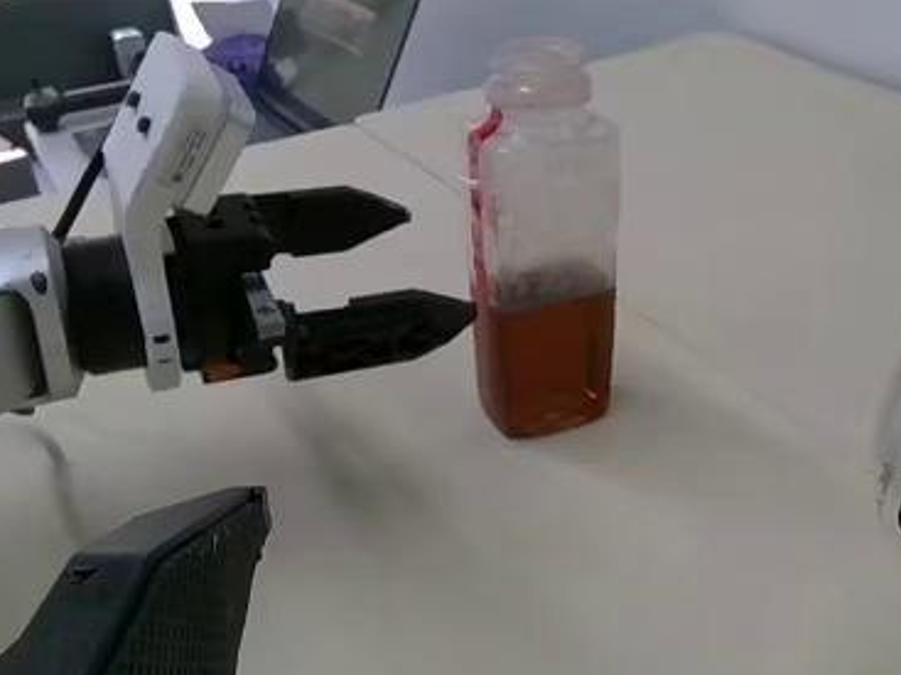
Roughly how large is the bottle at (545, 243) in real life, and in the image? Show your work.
Physical span ≈ 15.4 cm
Edge pixels: (539, 39), (552, 432)
Span in pixels = √((552 - 539)² + (432 - 39)²) = 393 px
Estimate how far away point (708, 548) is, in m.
0.349
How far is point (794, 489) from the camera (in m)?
0.370
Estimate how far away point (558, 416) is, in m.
0.407
